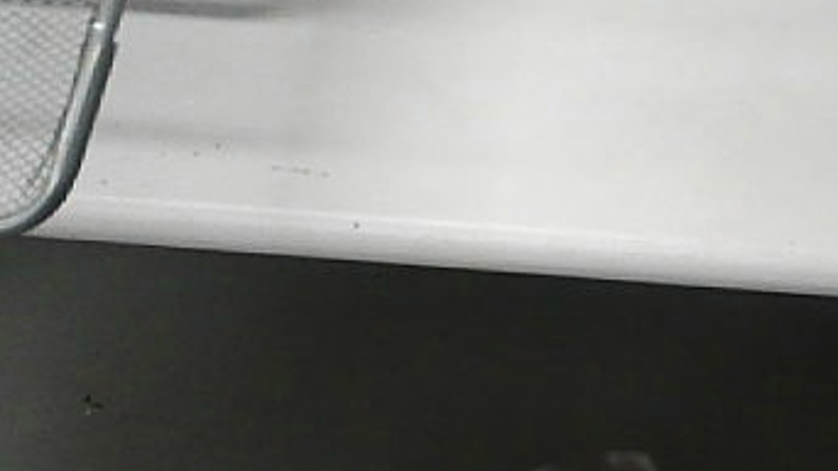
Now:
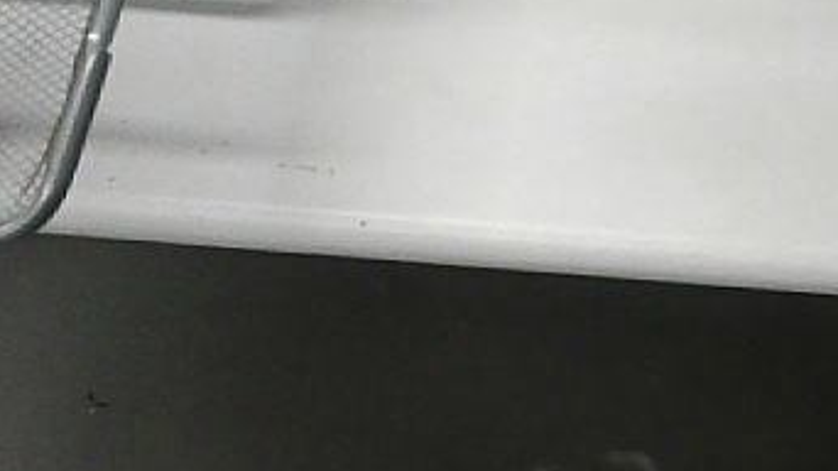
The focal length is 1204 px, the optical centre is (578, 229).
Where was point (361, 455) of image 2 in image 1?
[358, 456]
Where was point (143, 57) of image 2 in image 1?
[136, 59]
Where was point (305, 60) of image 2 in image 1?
[299, 62]
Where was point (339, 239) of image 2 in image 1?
[333, 241]
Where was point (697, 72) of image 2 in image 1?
[692, 73]
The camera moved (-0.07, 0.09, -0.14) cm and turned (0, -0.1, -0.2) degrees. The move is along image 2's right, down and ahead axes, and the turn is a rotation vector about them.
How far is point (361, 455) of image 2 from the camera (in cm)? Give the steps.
In image 1: (358, 456)
Lens distortion: small
Corrected for the turn = (358, 456) rotated by (0, 0.1, 0.2) degrees = (359, 455)
Disparity in x = 359 - 361 = -2 px, too small to triangulate
Estimated depth ~ 114.7 cm
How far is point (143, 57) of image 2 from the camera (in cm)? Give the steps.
In image 1: (136, 59)
Lens distortion: small
Corrected for the turn = (136, 59) rotated by (0, 0.1, 0.2) degrees = (139, 58)
Disparity in x = 139 - 143 = -4 px, too small to triangulate
Estimated depth ~ 44.2 cm
